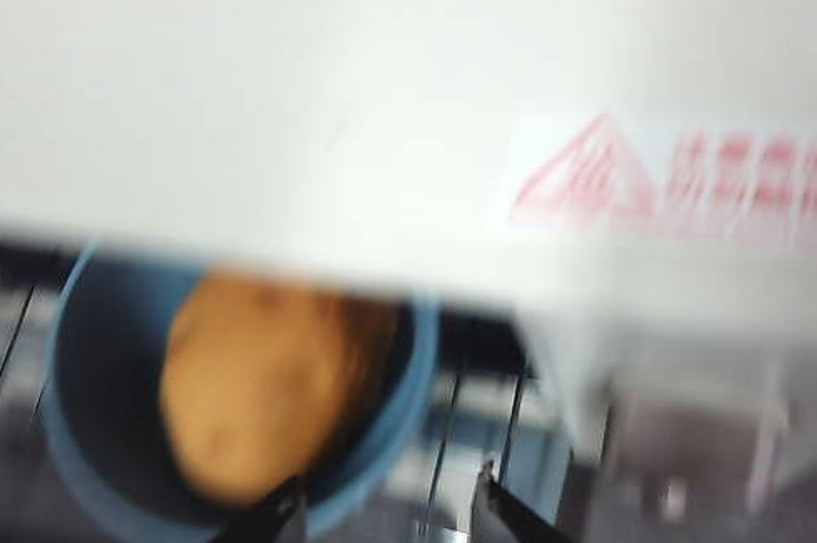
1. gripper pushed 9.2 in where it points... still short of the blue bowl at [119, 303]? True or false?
False.
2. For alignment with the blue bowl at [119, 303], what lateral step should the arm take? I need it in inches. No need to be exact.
Left by 4 in.
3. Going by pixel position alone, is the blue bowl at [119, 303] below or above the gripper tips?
Above.
